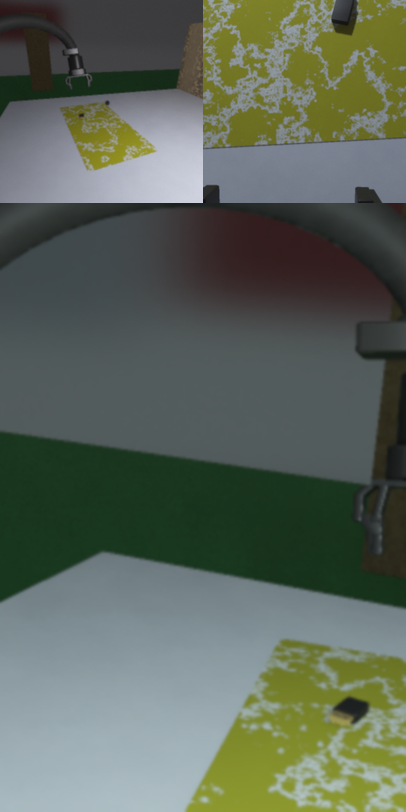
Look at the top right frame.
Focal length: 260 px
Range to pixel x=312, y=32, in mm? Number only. 257
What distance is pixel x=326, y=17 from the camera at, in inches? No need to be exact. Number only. 10
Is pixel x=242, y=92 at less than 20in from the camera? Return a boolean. true
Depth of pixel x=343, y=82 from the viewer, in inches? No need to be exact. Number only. 9
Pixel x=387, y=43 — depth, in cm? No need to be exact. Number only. 24
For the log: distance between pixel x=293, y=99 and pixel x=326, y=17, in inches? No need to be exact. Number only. 3
